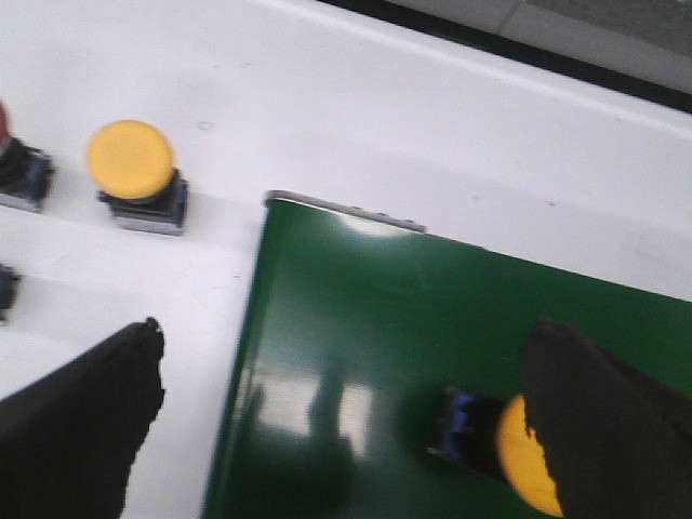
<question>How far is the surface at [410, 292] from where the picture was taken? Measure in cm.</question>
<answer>25.9 centimetres</answer>
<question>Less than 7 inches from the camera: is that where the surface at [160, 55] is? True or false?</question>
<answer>false</answer>
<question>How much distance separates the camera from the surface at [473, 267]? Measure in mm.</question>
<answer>269 millimetres</answer>
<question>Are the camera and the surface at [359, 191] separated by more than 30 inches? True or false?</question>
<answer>false</answer>
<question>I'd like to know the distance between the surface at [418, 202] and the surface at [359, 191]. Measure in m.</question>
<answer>0.040 metres</answer>
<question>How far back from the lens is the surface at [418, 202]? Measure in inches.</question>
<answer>13.8 inches</answer>
